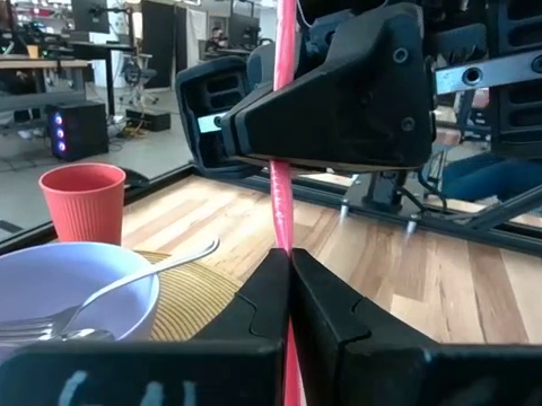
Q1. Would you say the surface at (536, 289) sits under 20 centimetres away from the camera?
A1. no

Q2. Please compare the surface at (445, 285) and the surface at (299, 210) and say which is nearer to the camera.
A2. the surface at (445, 285)

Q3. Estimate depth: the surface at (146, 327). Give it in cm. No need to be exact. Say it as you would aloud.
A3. twenty-six centimetres

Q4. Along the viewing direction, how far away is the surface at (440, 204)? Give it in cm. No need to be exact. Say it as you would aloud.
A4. sixty-eight centimetres

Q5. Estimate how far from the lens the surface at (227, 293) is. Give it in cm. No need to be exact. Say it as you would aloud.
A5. forty-two centimetres

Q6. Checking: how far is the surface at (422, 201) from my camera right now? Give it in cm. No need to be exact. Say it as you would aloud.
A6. sixty-nine centimetres

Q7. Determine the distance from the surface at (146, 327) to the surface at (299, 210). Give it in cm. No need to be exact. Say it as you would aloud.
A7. forty-four centimetres

